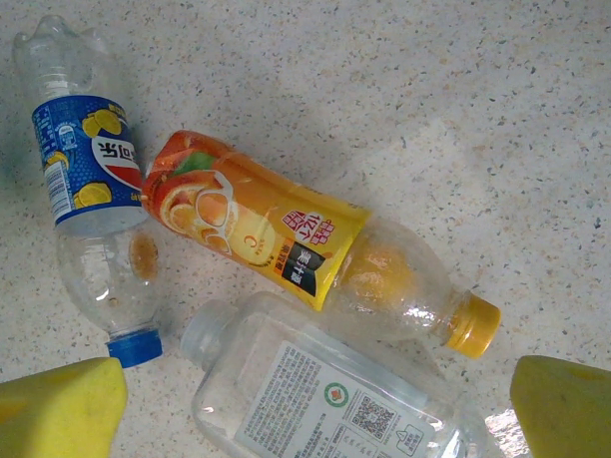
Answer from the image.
### Can you tell me whether point (39, 123) or the orange-labelled bottle at (260, 223) is closer to the camera?
the orange-labelled bottle at (260, 223)

### Relative to the camera, is point (496, 47) farther off than point (73, 315)? Yes or no?
no

### what is distance of the blue-labelled bottle at (91, 178) to the camera
In m, please.
0.237 m

### Does the camera see point (386, 396) from a shorter distance than point (468, 17)? Yes or no?
yes

### What depth would a depth sensor at the camera report for point (531, 361) (m)?
0.086 m

### Report the point-to-point distance between the blue-labelled bottle at (91, 178) and point (73, 315). In m, please.
0.123 m

### So how far away from us is point (443, 320) in this picture (m)?
0.192 m

